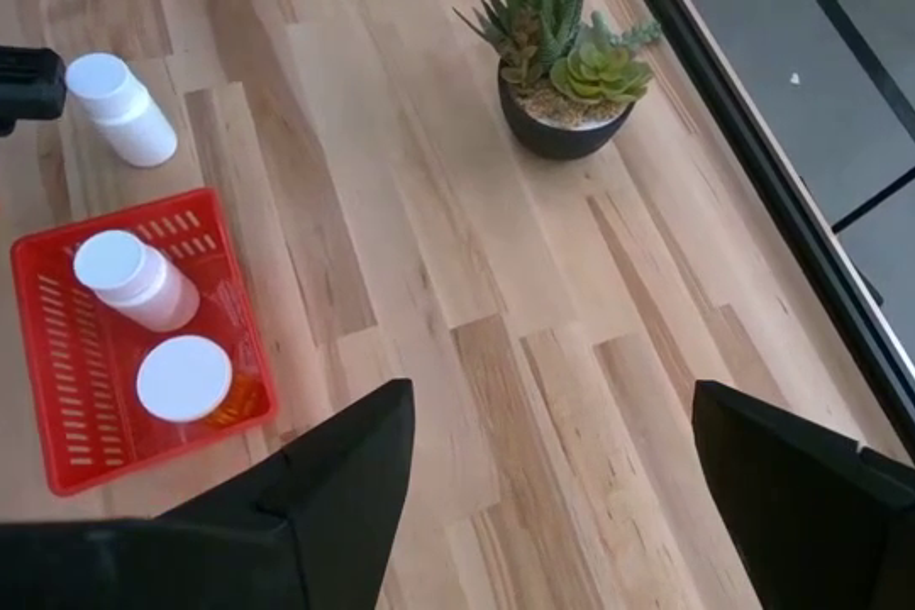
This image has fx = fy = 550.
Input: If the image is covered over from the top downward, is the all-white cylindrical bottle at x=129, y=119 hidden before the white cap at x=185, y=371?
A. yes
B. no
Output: A
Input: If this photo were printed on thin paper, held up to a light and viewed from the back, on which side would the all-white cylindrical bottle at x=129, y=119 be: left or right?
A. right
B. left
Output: A
